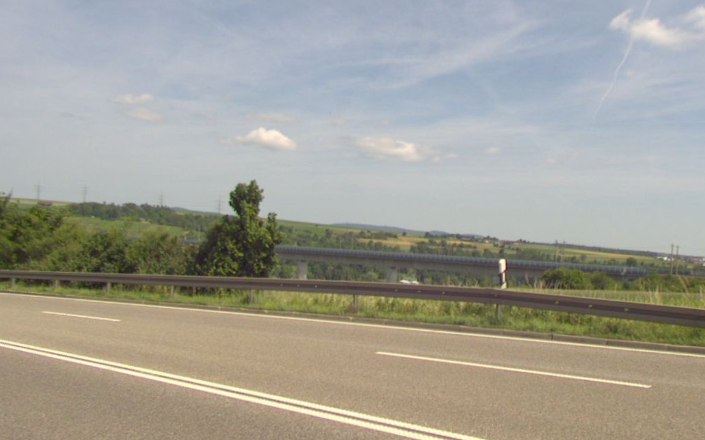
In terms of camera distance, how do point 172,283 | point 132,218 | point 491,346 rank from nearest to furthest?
point 491,346, point 172,283, point 132,218

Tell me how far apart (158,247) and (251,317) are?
1206 centimetres

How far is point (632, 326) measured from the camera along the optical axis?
11.6m

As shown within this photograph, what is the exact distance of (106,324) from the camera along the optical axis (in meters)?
15.9

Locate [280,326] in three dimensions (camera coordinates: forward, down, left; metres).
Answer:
(15.05, 2.25, 1.54)

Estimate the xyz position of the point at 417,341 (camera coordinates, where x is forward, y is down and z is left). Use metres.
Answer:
(12.14, 2.08, -1.16)

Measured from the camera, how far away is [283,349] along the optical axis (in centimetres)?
1099

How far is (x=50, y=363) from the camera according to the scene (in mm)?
10032

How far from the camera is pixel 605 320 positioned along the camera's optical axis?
13601 millimetres

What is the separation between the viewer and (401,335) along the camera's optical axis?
12879 mm

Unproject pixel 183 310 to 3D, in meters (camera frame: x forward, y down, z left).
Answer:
(20.11, 2.53, 4.79)

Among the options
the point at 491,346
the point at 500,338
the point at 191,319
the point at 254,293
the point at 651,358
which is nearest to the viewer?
the point at 651,358

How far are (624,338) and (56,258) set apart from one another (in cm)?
2739

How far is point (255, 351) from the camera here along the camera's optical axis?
35.7 feet

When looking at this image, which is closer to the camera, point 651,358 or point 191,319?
point 651,358

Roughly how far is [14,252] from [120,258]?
959 cm

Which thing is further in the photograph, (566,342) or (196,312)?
(196,312)

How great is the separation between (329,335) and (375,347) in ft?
6.21

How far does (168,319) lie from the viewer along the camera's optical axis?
1712 centimetres

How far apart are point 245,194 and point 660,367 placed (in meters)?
17.2

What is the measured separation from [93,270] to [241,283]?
1330cm

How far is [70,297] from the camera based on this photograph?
25703 mm

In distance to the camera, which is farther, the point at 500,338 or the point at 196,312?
the point at 196,312
